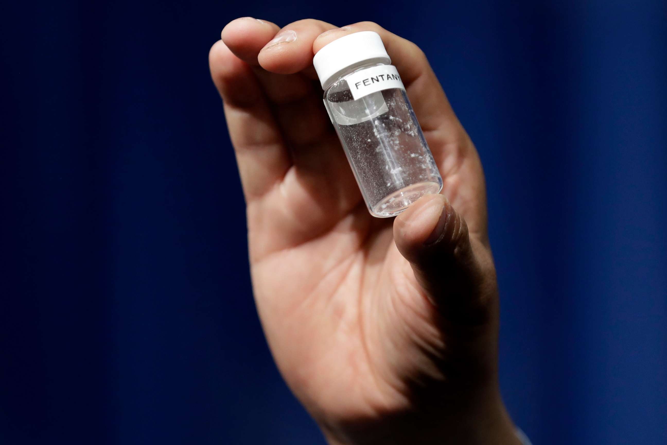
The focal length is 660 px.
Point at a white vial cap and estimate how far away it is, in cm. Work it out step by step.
Position in the image: (349, 54)
Edge pixels: (315, 69), (381, 41)
Size in pixels = sqrt((381 - 315)^2 + (69 - 41)^2) = 72 px
Real size: about 2.2 cm
Depth = focal length * real size / size in pixels = 660 * 2.2 / 72 = 20.2 cm
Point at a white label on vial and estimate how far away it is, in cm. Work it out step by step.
Position in the image: (373, 80)
Edge pixels: (347, 85), (400, 76)
Size in pixels = sqrt((400 - 347)^2 + (85 - 76)^2) = 54 px
Real size: about 1.6 cm
Depth = focal length * real size / size in pixels = 660 * 1.6 / 54 = 19.6 cm
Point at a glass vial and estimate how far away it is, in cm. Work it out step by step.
Position in the image: (375, 123)
Edge pixels: (342, 38), (407, 206)
Size in pixels = sqrt((407 - 342)^2 + (206 - 38)^2) = 180 px
Real size: about 5.6 cm
Depth = focal length * real size / size in pixels = 660 * 5.6 / 180 = 20.5 cm
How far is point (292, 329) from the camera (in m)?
0.27
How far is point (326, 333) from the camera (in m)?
0.26
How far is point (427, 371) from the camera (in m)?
0.23
